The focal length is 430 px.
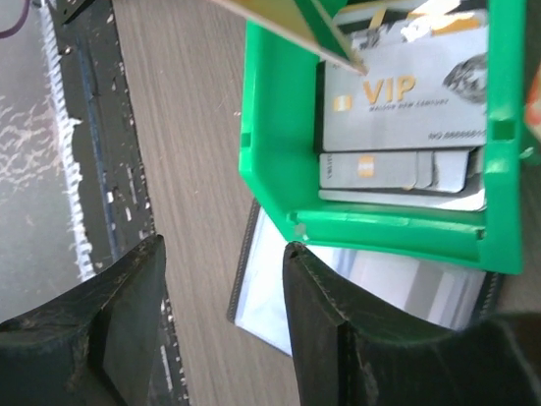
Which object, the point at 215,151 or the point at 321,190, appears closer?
the point at 321,190

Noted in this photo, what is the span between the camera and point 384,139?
228mm

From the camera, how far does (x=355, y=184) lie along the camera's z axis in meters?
0.238

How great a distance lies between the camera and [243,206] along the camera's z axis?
0.315 metres

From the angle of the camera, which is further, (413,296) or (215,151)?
(215,151)

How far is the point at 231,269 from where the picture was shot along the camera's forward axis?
0.322 metres

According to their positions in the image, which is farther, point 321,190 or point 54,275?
point 54,275

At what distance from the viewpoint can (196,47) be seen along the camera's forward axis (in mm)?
343

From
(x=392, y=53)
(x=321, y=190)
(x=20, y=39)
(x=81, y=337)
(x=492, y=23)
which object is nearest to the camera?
(x=81, y=337)

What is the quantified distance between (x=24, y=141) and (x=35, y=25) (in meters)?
0.143

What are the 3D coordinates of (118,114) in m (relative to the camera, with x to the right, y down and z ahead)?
(-0.149, -0.087, 0.403)

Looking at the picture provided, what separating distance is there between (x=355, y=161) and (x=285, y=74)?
61 mm

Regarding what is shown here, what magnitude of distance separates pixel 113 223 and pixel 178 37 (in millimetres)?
185

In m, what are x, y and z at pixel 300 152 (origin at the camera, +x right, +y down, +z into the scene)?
(0.017, -0.028, 0.242)

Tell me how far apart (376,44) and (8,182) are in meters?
0.509

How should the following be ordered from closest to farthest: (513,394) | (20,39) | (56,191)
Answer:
(513,394) → (56,191) → (20,39)

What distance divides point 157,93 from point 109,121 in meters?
0.073

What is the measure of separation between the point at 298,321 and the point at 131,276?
0.047 m

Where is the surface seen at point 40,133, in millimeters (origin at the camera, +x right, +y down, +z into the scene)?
(-275, -84, 483)

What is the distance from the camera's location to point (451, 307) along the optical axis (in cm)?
22.3

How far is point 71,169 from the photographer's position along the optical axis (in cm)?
44.4

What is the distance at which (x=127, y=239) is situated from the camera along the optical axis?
394mm

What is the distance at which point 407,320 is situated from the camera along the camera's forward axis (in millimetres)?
82
